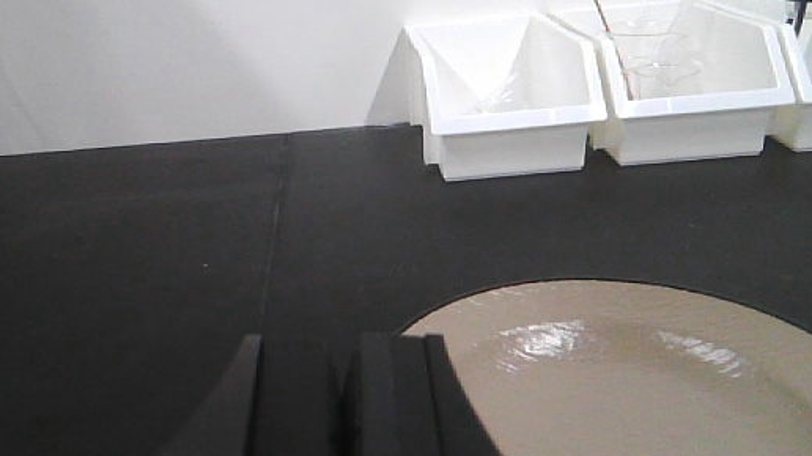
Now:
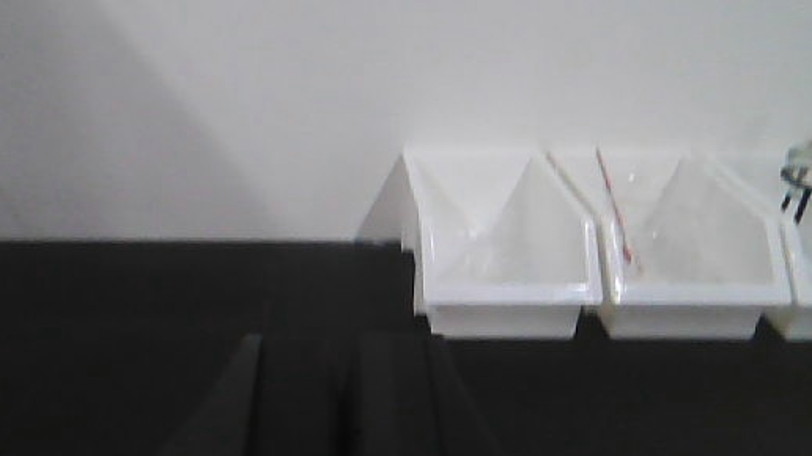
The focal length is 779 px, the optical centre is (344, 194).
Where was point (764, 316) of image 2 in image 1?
[770, 135]
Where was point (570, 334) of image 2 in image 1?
[579, 164]
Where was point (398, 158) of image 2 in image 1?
[401, 32]
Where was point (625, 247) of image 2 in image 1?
[631, 93]
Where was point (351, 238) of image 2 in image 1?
[361, 122]
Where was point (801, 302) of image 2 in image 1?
[805, 100]
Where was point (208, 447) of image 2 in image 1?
on the gripper
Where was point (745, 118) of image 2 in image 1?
out of view
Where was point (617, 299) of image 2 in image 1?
[621, 116]
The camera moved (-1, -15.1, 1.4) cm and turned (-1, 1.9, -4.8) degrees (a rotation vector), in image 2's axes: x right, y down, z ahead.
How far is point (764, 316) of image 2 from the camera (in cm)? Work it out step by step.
Match in image 1: (770, 135)
Lens distortion: small
Without the rotation = (770, 135) rotated by (1, -1.9, 4.8) degrees = (741, 157)
Shift in y = 157 - 316 = -159 px
Pixels from centre = 157 - 194 = -37 px
Depth = (focal length * move down - pixels from centre * move ahead) / shift = (779 * (-15.1) - (-37) * 1.4) / (-159) = (-11762.9 - (-51.8)) / (-159) = -11711.1 / (-159) = 73.7 cm
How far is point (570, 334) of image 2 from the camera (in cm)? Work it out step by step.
Match in image 1: (579, 164)
Lens distortion: small
Without the rotation = (579, 164) rotated by (1, -1.9, 4.8) degrees = (553, 169)
Shift in y = 169 - 334 = -165 px
Pixels from centre = 169 - 194 = -25 px
Depth = (focal length * move down - pixels from centre * move ahead) / shift = (779 * (-15.1) - (-25) * 1.4) / (-165) = (-11762.9 - (-35)) / (-165) = -11727.9 / (-165) = 71.1 cm
